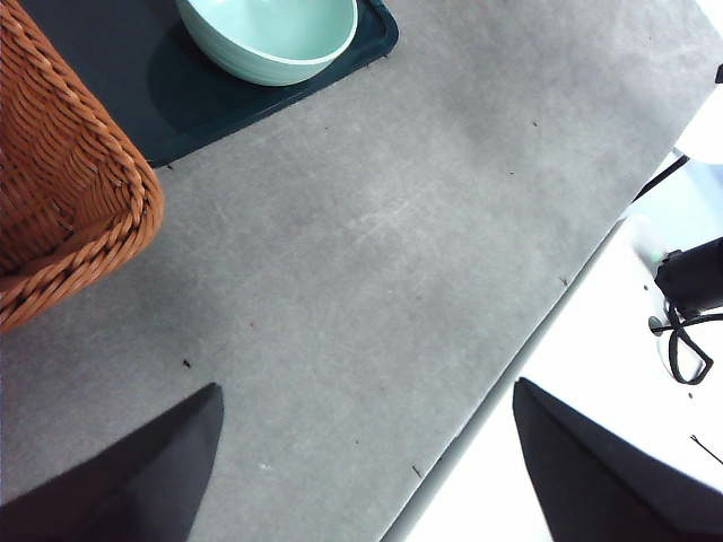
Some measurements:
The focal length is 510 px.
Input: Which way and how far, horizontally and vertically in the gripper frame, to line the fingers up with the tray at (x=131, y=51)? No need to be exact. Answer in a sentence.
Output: Move the gripper 153 mm left and 88 mm up.
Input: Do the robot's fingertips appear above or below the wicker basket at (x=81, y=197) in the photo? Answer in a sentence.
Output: In the photo, the robot's fingertips are below the wicker basket at (x=81, y=197).
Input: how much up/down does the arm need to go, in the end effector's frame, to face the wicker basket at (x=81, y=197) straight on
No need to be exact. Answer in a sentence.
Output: You need 15 mm up.
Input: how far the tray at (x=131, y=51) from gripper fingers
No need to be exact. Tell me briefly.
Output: 308 mm from the fingertips.
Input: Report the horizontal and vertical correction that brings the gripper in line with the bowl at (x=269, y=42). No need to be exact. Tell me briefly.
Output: Approximately 75 mm left and 97 mm up.
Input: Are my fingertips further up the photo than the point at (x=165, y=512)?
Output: Yes.
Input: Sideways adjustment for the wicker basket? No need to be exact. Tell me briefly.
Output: Looks like 148 mm left.
